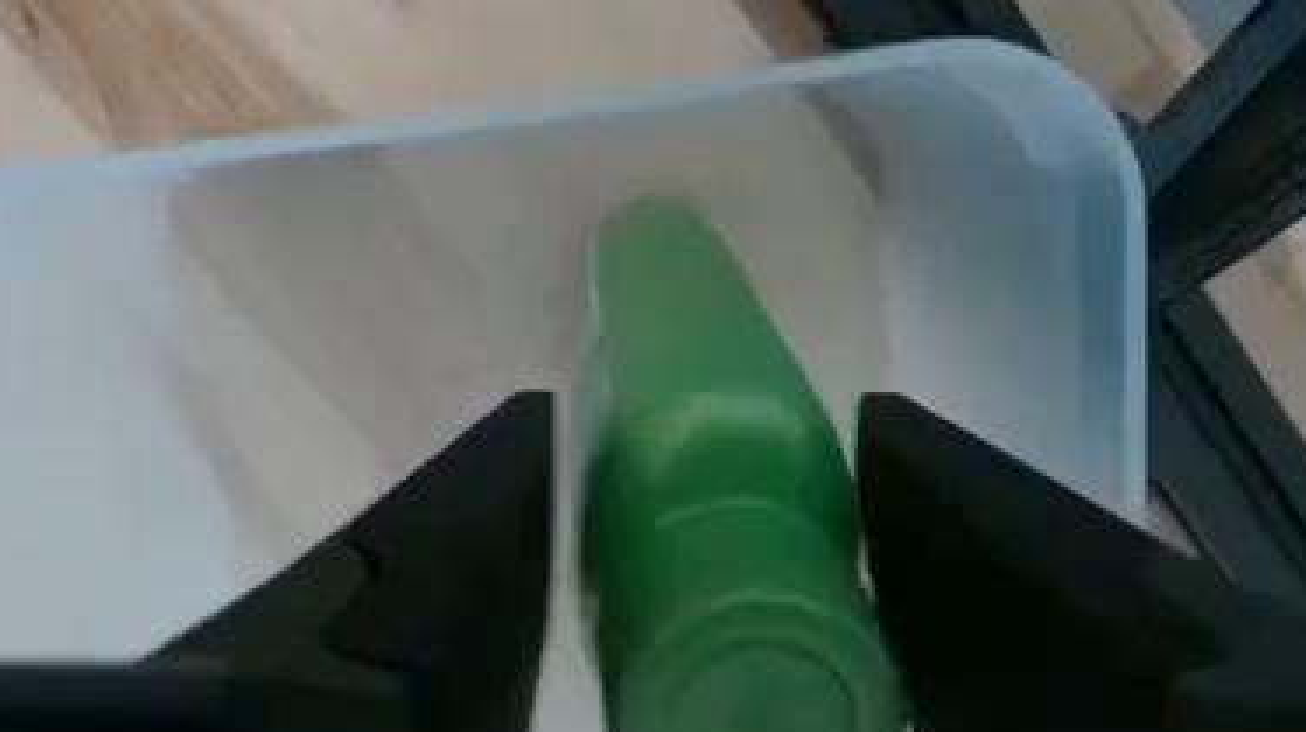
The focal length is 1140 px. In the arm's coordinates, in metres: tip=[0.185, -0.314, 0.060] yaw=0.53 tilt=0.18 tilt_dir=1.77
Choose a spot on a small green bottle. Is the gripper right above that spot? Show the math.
Small green bottle: at (744, 646)
Where the gripper would land: (714, 437)
Error right in the image ≈ -0.003 m
Error up in the image ≈ -0.004 m
Image right, in the arm's axes = (cos(yaw), sin(yaw)) = (cos(0.53), sin(0.53)) = (0.863, 0.506)
Image up, in the arm's axes = (-sin(yaw), cos(yaw)) = (-0.506, 0.863)
Move = error right * image right + error up * image up = -0.003 * (0.863, 0.506) + (-0.004) * (-0.506, 0.863) = (-0.001, -0.005) m
Goal = tip + move = (0.185, -0.314) + (-0.001, -0.005) = (0.184, -0.319) m
Distance to move = sqrt((-0.001)^2 + (-0.005)^2) = 0.005 m
Lined up (within 0.02 m)? 0.005 < 0.02, so yes
